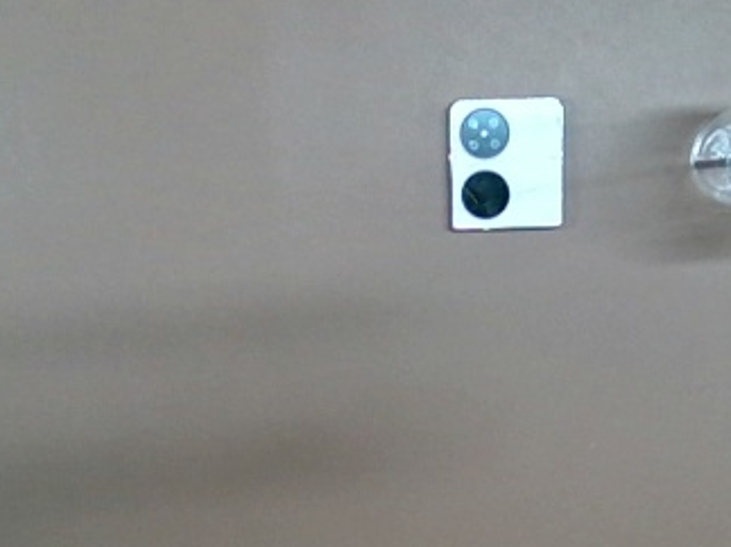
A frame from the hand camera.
### Is the spot at (x=125, y=340) more distant from the camera than 60 in? Return a boolean.
false

### In this picture, how far from the camera is the spot at (x=417, y=274)? I need it in inches.
23.9 in

### Check: the spot at (x=342, y=480) nearer than 50 in to camera? Return a boolean.
true

### Estimate the real-world distance between the spot at (x=365, y=301) and the spot at (x=342, y=480). I need it in inches.
5.2 in

### how far the spot at (x=125, y=340) from the spot at (x=661, y=206)
I need it in inches.
15.1 in

